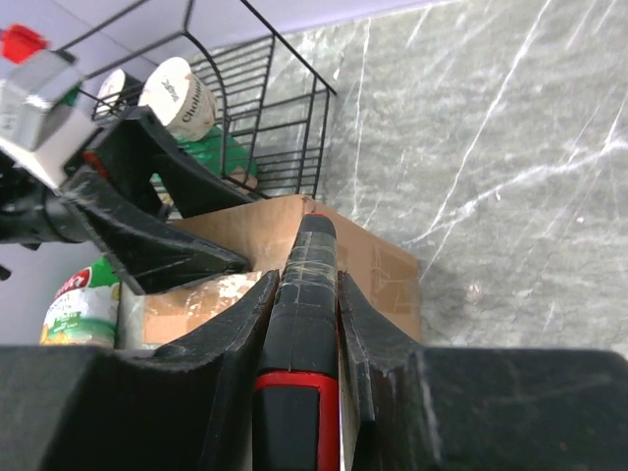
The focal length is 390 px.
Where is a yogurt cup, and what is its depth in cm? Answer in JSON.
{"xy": [180, 98], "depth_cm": 42.9}
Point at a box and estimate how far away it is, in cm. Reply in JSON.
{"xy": [258, 230], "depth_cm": 28.2}
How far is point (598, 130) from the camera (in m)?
0.365
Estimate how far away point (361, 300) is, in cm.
11.3
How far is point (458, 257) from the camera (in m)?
0.408
